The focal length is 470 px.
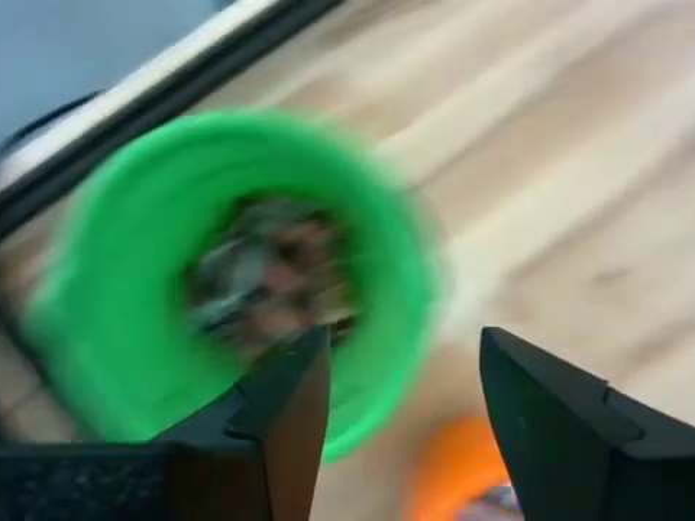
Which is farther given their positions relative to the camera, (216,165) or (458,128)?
(458,128)

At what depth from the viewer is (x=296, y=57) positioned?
0.334 metres

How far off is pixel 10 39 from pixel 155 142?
0.813 feet

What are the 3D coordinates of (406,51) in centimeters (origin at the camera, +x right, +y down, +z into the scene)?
(4.2, -15.0, 33.5)

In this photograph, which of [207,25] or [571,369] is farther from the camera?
[207,25]

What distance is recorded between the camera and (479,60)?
1.104ft

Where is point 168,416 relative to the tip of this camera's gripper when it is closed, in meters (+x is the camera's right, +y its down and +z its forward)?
(-0.101, 0.056, 0.120)

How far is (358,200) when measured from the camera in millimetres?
243

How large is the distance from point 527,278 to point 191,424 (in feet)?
1.064

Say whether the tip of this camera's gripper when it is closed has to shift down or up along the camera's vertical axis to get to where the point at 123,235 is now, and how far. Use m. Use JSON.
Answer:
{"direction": "up", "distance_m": 0.032}

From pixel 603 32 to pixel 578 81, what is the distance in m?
0.040

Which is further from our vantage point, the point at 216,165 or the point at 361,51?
the point at 361,51

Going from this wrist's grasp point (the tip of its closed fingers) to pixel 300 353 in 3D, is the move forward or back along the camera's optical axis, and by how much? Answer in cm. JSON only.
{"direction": "back", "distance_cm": 2.0}

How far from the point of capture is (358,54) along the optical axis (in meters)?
0.335

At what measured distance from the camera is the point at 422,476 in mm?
323

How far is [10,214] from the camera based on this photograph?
0.328 metres

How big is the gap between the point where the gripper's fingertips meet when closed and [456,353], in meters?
0.255

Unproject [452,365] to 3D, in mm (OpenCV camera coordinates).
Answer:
(79, 79, 350)

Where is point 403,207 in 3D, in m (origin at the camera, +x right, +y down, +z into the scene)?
(0.025, -0.023, 0.207)

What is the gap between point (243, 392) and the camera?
0.072 meters

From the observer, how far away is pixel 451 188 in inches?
13.46

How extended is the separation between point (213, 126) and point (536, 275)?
0.836 feet

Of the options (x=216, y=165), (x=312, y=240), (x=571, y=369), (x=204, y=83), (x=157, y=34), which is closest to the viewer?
(x=571, y=369)

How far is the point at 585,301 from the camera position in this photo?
1.144ft

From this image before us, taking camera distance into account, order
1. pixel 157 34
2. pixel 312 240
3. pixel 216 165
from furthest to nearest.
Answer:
1. pixel 157 34
2. pixel 312 240
3. pixel 216 165

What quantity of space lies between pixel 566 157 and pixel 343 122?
0.167m

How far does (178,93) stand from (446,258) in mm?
220
